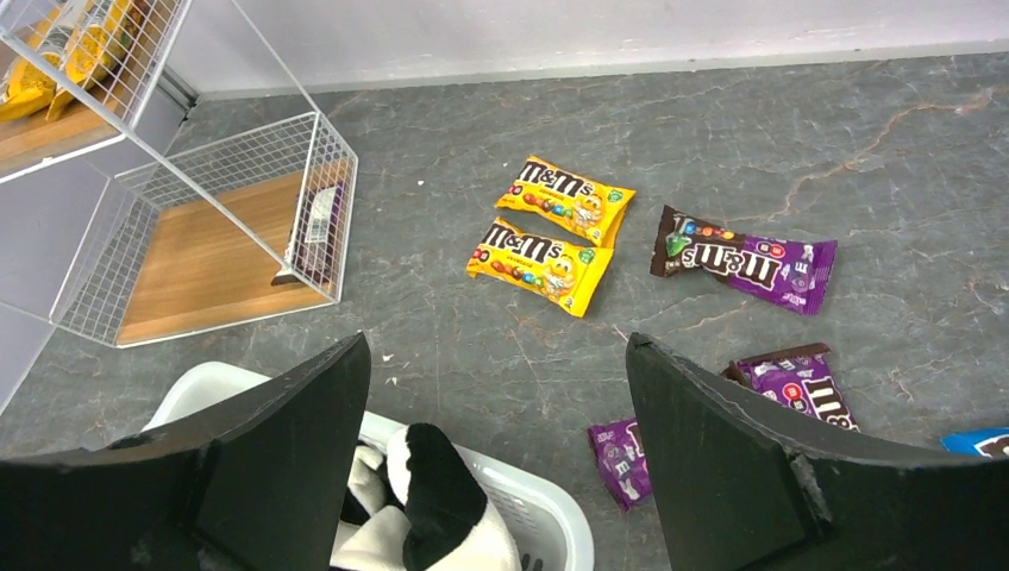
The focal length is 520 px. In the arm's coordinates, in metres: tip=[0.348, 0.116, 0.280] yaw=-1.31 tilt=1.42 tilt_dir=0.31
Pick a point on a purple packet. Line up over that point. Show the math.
Purple packet: pixel (772, 268)
Where the gripper would land: (608, 483)
Offset right in the picture ≈ 0.139 m
Offset up in the picture ≈ 0.144 m
Picture right, in the arm's axes = (cos(yaw), sin(yaw)) = (cos(-1.31), sin(-1.31)) = (0.258, -0.966)
Picture up, in the arm's axes = (-sin(yaw), cos(yaw)) = (0.966, 0.258)
Move = offset right * picture right + offset up * picture up = 0.139 * (0.258, -0.966) + 0.144 * (0.966, 0.258) = (0.175, -0.097) m
New position = tip + move = (0.348, 0.116) + (0.175, -0.097) = (0.523, 0.019) m
Length of the move = sqrt(0.175^2 + (-0.097)^2) = 0.200 m
Lined up already (within 0.02 m)? 0.200 >= 0.02, so no
